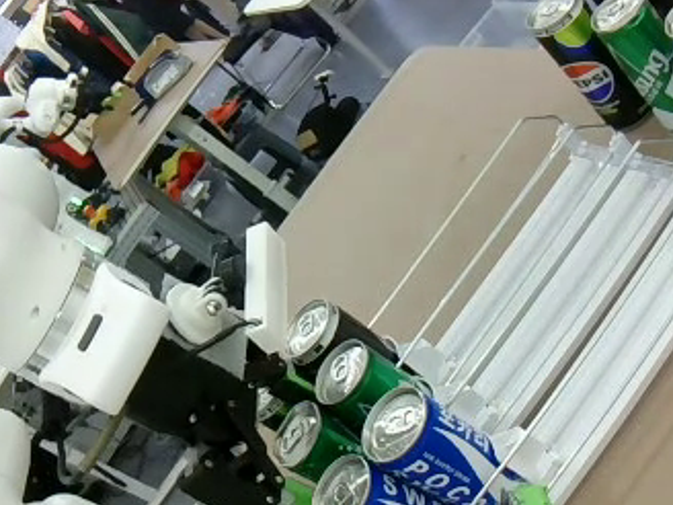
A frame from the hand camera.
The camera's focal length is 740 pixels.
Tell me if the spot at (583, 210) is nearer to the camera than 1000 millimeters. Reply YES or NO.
YES
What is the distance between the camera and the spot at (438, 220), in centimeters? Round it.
The range from the camera to the spot at (438, 220) is 81 centimeters.
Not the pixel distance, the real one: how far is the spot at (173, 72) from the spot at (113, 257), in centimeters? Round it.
In the real scene, the spot at (173, 72) and the spot at (113, 257) are separated by 68 centimeters, point to point.
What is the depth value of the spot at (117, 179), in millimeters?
The camera sees the spot at (117, 179) at a depth of 2349 millimeters.
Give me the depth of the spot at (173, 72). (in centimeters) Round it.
The spot at (173, 72) appears at a camera distance of 253 centimeters.
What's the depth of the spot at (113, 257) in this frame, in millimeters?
Measured from the camera, the spot at (113, 257) is 2428 millimeters away.
